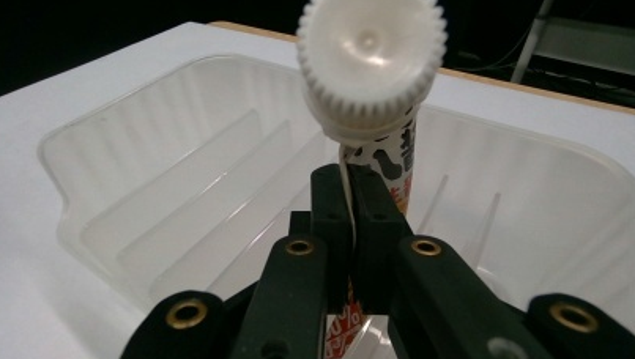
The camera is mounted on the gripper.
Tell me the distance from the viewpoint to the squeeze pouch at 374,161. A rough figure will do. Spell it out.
Ten centimetres.
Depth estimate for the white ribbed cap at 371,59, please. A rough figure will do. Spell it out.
Eight centimetres.
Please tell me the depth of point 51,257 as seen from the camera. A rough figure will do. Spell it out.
Twenty-two centimetres.
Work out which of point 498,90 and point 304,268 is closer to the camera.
Point 304,268.
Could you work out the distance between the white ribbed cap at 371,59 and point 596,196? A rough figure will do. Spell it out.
Twelve centimetres.
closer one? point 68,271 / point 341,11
Point 341,11.
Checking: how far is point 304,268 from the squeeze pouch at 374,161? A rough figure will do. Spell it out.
Five centimetres.
